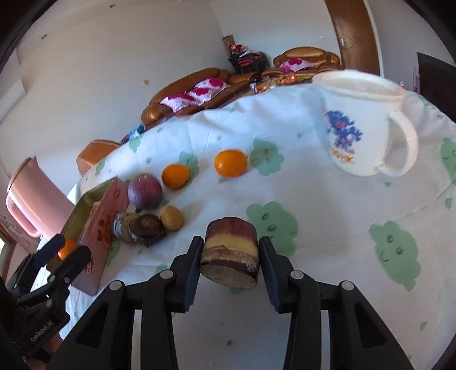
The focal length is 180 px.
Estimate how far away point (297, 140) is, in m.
0.218
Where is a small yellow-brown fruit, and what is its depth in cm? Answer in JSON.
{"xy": [171, 217], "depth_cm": 18.0}
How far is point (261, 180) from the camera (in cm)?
19.7
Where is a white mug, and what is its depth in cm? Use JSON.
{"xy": [361, 103], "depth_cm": 9.4}
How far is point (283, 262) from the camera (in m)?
0.084
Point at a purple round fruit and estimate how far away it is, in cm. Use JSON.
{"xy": [144, 188], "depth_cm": 20.6}
